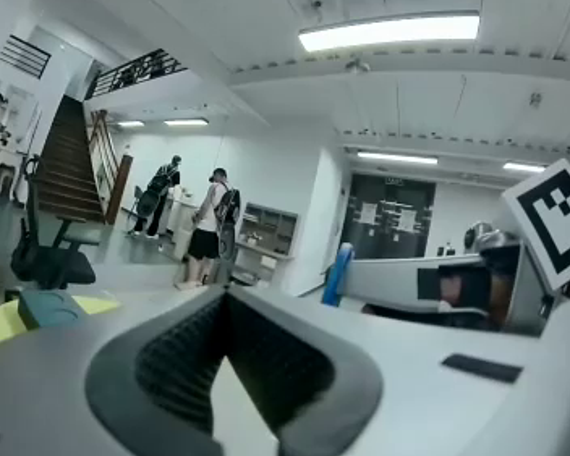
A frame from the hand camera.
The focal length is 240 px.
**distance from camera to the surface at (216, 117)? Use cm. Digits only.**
410.2

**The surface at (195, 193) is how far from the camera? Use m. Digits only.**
4.061

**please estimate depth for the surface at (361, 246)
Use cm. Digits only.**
549.8

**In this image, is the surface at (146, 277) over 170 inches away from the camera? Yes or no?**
no

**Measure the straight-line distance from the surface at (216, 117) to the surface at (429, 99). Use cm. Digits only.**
346.4

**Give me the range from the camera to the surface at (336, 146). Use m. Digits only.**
3.974

